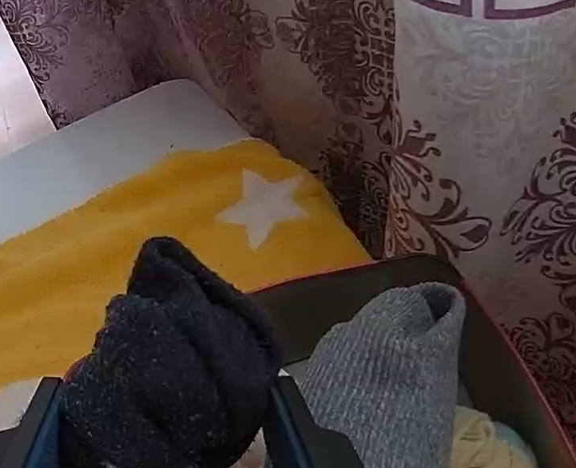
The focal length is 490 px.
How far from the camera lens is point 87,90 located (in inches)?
18.01

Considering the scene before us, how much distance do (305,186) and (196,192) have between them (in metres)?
0.074

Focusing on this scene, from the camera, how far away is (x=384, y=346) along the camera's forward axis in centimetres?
14.8

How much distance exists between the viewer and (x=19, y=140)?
1800mm

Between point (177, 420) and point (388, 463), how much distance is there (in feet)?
0.216

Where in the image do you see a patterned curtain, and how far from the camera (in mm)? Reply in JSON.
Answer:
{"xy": [574, 118], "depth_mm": 178}

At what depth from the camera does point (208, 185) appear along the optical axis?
1.085 ft

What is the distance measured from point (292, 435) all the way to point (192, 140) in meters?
0.337

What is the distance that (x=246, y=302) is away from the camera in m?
0.121

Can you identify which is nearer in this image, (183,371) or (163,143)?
(183,371)

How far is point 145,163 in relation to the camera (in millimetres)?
385

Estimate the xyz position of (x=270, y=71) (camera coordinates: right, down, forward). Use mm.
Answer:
(-9, -118, 346)

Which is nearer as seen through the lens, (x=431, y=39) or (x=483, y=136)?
(x=431, y=39)

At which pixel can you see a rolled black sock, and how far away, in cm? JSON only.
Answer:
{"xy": [176, 374], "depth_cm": 9.9}

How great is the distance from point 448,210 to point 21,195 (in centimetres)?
35.0

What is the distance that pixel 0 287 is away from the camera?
0.980 feet

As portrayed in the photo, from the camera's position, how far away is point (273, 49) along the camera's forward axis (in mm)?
329

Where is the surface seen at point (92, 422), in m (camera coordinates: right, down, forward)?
(-0.039, 0.040, 0.091)

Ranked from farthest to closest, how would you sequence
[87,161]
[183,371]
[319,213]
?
[87,161]
[319,213]
[183,371]
